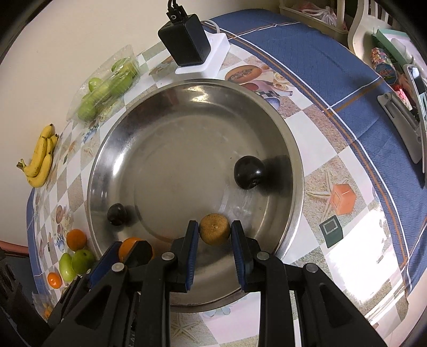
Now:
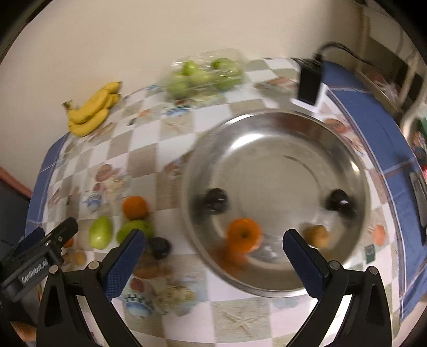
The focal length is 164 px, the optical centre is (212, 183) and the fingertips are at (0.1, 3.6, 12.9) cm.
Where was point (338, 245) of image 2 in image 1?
[265, 231]
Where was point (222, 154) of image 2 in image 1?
[115, 165]
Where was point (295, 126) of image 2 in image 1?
[177, 99]
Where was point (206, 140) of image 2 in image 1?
[96, 159]
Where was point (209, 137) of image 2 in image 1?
[98, 155]
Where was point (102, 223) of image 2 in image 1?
[64, 259]
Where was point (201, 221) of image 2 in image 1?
[112, 240]
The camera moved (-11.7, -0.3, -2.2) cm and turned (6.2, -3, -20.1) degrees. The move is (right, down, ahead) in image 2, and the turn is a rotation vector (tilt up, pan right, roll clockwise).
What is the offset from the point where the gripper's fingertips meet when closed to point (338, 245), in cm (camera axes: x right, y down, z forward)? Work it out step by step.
In image 1: (265, 231)
Lens distortion: too large to triangulate
Estimated depth ≈ 13.8 cm
Right of the camera ≈ 14.6 cm
Down from the camera ≈ 7.2 cm
From the fingertips = (right, down, depth) - fingertips = (14.6, 7.2, 13.8) - (0.1, 3.6, 12.9) = (14.5, 3.6, 0.9) cm
Is that point where the fingertips would close? no
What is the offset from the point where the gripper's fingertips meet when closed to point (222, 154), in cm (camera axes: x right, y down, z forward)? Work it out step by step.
In image 1: (115, 165)
Lens distortion: too large to triangulate
Estimated depth ≈ 22.0 cm
Right of the camera = (x - centre x) * depth / focal length = (222 - 212) * 22.0 / 164 = 1.3 cm
Down from the camera = (y - centre y) * depth / focal length = (154 - 183) * 22.0 / 164 = -3.9 cm
From the fingertips = (right, down, depth) - fingertips = (1.3, -3.9, 22.0) - (0.1, 3.6, 12.9) = (1.2, -7.5, 9.1) cm
Is that point where the fingertips would close? no
